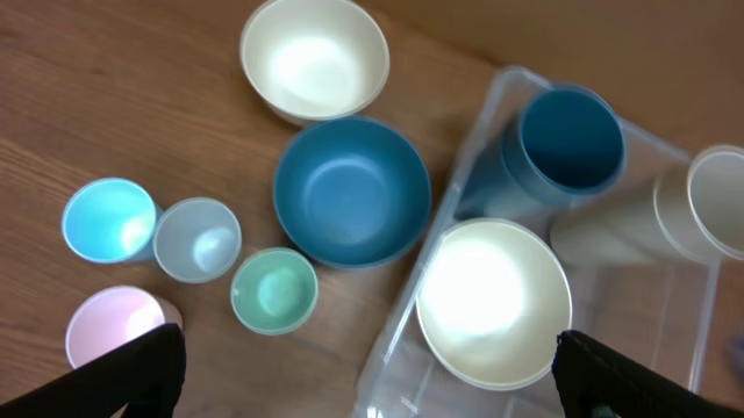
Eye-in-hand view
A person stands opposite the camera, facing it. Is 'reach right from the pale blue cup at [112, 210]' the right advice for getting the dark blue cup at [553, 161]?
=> no
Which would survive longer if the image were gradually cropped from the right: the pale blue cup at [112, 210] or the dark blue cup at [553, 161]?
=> the pale blue cup
